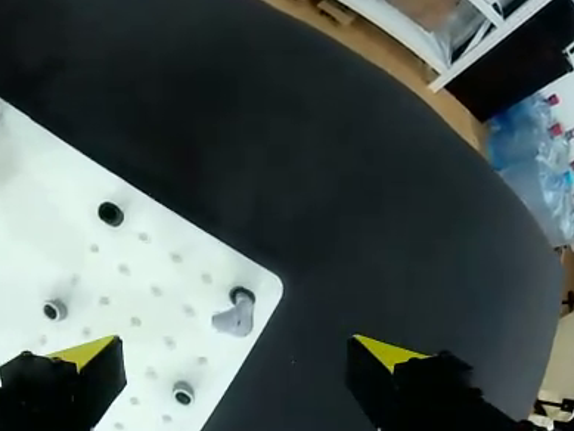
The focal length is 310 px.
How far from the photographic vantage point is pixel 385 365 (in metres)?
0.080

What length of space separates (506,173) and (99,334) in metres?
1.650

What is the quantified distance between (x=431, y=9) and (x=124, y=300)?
161.7 cm

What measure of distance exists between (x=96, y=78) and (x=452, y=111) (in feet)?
5.330

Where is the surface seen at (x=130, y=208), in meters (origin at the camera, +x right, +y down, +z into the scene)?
(-0.082, -0.004, 0.150)

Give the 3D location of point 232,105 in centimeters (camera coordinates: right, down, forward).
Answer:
(-3.3, -6.9, 18.5)

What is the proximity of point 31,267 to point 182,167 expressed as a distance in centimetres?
10.4

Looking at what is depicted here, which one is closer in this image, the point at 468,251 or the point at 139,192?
the point at 139,192

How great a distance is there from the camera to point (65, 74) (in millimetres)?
156

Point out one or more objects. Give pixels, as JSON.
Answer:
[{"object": "earbud", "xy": [233, 316]}]

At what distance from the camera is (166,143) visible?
0.168 meters

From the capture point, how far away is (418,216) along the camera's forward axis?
0.695 ft

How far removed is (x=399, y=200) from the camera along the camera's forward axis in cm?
20.9

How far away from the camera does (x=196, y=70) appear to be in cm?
18.4

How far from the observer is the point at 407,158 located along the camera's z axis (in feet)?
0.723

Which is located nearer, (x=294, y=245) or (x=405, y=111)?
(x=294, y=245)

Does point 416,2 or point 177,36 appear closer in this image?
point 177,36

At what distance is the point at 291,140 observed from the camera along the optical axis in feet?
0.630
